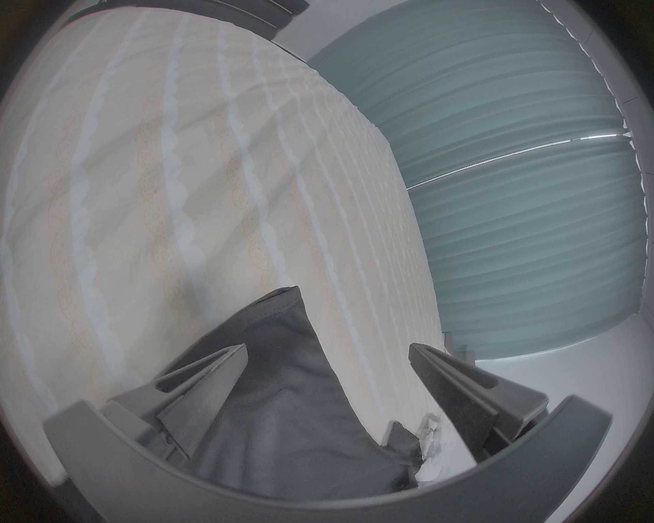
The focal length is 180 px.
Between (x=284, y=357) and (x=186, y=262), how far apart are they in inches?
4.56

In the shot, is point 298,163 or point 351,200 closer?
point 298,163

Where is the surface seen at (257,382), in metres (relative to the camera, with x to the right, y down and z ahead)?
(-0.057, 0.100, 0.123)

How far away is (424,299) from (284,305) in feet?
2.367

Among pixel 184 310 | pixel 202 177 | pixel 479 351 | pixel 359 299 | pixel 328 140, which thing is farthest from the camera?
pixel 479 351

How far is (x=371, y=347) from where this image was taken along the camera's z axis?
282mm

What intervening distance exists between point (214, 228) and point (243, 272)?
44 millimetres

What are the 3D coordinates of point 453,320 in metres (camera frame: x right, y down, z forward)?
(1.124, 0.523, 1.322)

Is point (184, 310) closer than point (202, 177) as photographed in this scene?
Yes

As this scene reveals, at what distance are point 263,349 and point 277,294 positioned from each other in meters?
0.053

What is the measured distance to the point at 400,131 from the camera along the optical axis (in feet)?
3.513

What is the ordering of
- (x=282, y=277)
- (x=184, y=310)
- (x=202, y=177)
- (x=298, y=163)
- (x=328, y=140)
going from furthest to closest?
(x=328, y=140)
(x=298, y=163)
(x=282, y=277)
(x=202, y=177)
(x=184, y=310)

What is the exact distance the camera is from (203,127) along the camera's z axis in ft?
0.416

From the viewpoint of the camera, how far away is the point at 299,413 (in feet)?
0.466

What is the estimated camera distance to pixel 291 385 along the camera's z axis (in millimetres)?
145

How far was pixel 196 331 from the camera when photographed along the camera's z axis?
105mm

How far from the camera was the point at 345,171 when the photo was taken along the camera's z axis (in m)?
0.339

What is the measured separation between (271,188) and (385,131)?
4.612 feet

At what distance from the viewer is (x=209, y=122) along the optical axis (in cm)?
13.2

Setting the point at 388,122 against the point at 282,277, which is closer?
the point at 282,277

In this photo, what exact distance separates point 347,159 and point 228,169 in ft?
0.975

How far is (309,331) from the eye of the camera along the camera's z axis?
7.02 inches

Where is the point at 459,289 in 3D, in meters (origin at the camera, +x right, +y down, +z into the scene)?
(1.069, 0.228, 1.218)
